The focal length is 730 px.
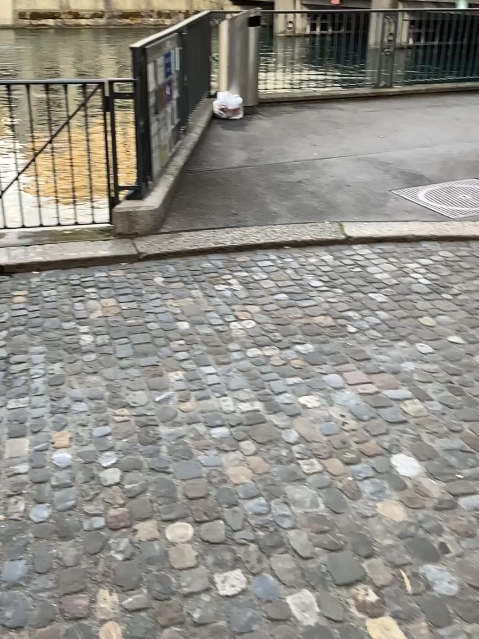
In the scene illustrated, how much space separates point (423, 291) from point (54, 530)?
2.54 metres

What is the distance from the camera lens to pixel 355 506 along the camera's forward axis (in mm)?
2335

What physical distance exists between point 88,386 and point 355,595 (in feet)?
4.98

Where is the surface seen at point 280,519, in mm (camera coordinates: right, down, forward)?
(125, 617, 2281)

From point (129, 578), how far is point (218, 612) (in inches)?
11.1

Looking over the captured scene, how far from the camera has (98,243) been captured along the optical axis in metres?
4.83

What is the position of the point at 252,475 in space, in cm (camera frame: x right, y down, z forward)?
(4, 53, 250)

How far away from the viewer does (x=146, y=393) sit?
3030 mm

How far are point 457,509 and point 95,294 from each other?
7.96 feet

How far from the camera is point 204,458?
8.53 ft

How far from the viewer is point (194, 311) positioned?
3844 mm

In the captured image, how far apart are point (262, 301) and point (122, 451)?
5.06ft

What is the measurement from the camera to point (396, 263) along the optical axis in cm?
450

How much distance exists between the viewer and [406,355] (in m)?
3.32

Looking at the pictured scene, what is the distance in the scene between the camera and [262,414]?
2.87m

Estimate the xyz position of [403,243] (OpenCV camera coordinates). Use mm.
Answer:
(1089, -509, 4862)

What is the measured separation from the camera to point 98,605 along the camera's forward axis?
6.44ft
